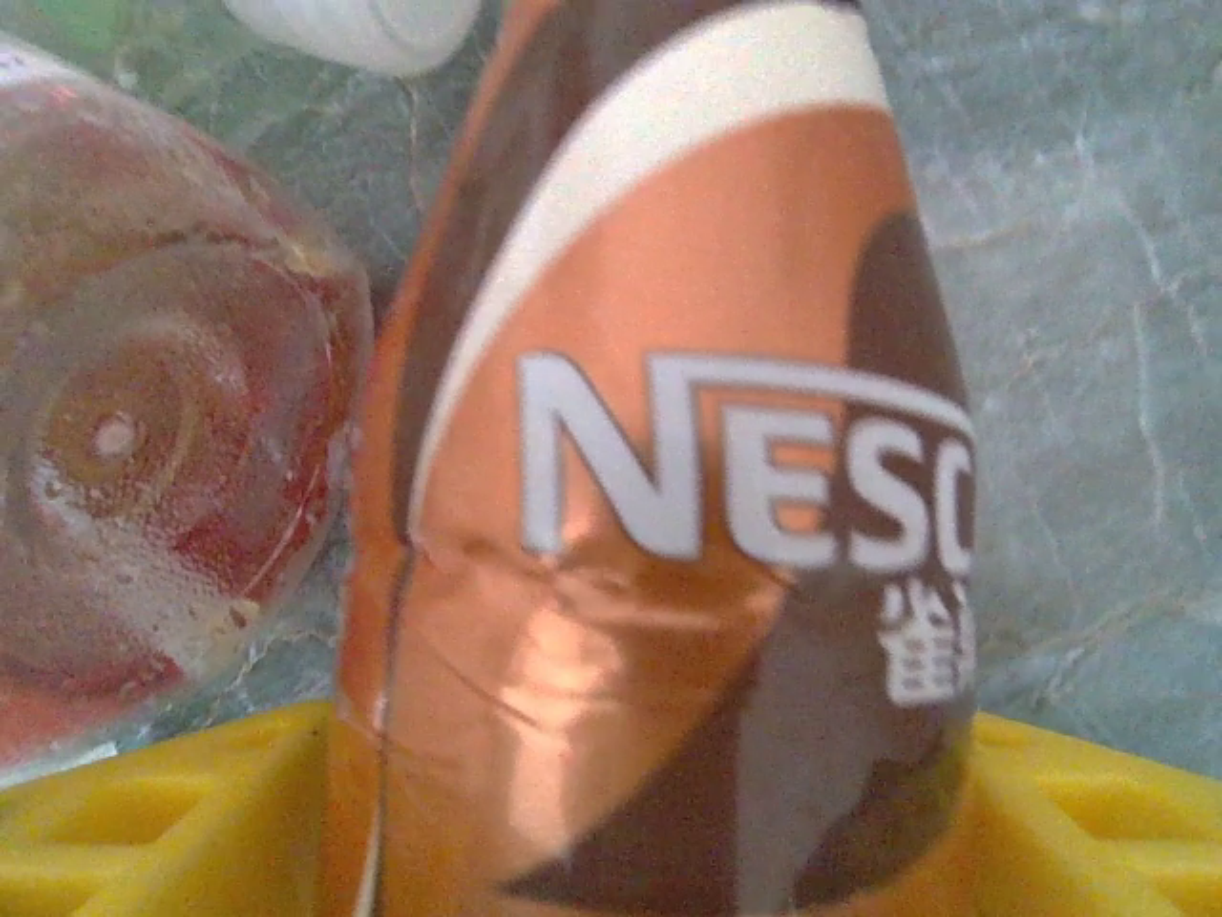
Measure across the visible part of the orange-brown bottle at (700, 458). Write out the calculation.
Real size ≈ 5.3 cm
Edges: (358, 458), (972, 458)
Size in the image = 972 - 358 = 614 px
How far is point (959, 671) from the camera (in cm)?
6.1
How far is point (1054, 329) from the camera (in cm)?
9.2
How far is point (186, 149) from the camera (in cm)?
6.8
